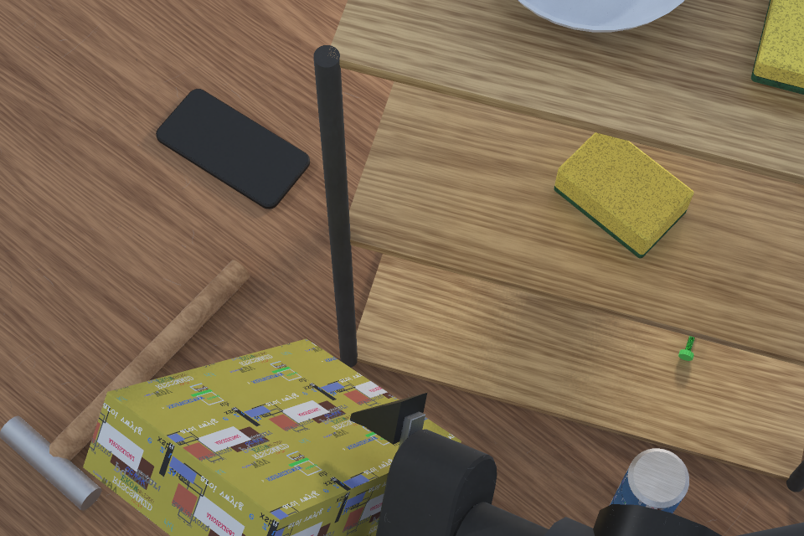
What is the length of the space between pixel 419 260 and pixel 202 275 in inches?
14.32

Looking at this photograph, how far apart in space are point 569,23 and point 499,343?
0.569 meters

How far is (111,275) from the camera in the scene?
1.450m

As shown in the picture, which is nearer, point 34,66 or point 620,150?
point 620,150

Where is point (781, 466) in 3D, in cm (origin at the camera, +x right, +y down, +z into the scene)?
(36.2, 19.0, 136.1)

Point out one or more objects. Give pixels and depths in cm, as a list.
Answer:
- phone [233,148]: 150.4 cm
- hammer [136,372]: 138.0 cm

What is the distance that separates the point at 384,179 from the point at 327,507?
350 millimetres

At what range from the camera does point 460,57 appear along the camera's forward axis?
923 millimetres

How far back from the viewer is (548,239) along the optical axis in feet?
3.819

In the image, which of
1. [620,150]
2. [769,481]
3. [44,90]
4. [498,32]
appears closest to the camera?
[498,32]

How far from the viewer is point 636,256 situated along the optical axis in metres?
1.158

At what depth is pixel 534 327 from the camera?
1419 mm

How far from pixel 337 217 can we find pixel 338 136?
0.123 m

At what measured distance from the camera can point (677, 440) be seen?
137.1cm

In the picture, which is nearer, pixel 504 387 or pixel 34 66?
pixel 504 387

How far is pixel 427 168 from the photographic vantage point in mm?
1191

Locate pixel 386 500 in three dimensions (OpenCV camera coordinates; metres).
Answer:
(-0.010, 0.152, 0.933)

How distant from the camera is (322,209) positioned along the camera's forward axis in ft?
4.867
